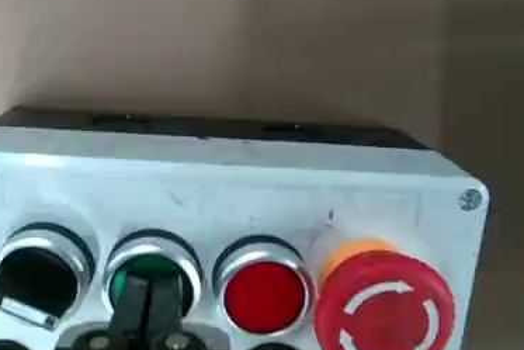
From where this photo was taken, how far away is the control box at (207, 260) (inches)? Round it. 7 in
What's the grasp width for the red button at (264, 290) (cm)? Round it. 2 cm
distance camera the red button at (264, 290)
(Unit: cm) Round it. 16 cm
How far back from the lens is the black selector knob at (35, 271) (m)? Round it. 0.16 m
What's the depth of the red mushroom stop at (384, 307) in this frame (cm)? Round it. 15 cm
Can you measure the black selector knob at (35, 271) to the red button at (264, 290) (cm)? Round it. 7 cm
